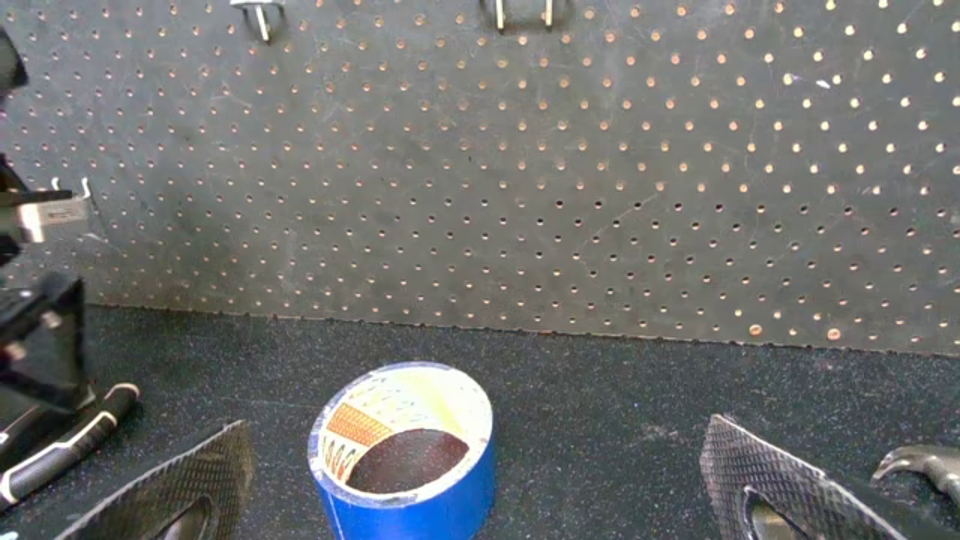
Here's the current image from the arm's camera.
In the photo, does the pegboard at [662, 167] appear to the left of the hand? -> No
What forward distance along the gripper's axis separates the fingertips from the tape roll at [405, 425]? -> Along the gripper's pointing direction, the tape roll at [405, 425] lies ahead of the fingertips by 14.1 cm.
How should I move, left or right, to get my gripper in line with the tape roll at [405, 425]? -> With the gripper as reference, the tape roll at [405, 425] sits to the left.
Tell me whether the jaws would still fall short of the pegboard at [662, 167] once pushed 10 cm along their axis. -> Yes
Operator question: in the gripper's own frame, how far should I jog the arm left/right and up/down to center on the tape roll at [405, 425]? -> The sideways and vertical offset from the gripper's axis to the tape roll at [405, 425] is 4.5 cm left and 14.3 cm down.
